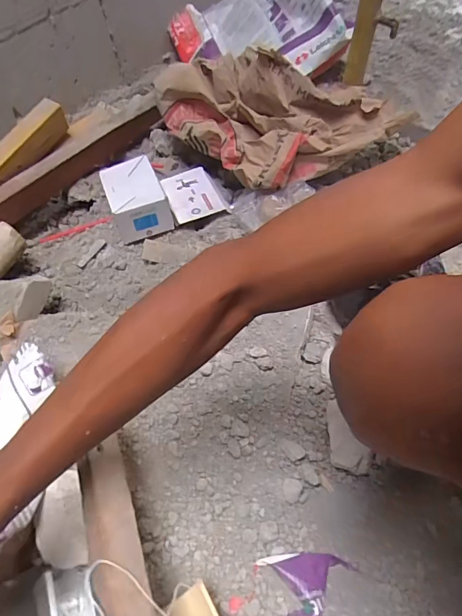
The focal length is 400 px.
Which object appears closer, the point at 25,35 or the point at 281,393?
the point at 281,393

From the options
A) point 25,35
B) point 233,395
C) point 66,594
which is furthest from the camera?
point 25,35

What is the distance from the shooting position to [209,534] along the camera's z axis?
475 millimetres

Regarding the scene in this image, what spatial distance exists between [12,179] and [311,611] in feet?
2.57

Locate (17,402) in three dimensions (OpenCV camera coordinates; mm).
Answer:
(-238, 105, 450)

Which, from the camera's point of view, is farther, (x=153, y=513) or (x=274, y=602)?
(x=153, y=513)

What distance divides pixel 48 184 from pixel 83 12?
36.4 cm

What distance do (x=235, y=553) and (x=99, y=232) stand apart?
0.59m

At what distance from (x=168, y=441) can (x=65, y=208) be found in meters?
0.60

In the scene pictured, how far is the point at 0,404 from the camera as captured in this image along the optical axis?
449 mm

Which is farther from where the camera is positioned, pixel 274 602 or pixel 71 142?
pixel 71 142

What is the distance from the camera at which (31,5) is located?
0.78 meters

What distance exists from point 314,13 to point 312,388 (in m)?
0.89

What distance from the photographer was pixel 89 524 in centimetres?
37.2

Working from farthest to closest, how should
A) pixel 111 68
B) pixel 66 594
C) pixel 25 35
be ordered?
pixel 111 68, pixel 25 35, pixel 66 594

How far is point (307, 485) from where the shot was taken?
1.641ft

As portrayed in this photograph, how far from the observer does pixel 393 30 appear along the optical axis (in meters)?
0.74

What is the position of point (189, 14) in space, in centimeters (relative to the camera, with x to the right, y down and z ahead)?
(-10.3, -71.8, 100.2)

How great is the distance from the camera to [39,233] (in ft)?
2.76

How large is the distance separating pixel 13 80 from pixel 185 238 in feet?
1.54

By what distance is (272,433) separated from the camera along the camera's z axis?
0.54m

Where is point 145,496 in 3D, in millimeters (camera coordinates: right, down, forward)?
(-106, 234, 496)

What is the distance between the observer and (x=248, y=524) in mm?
485
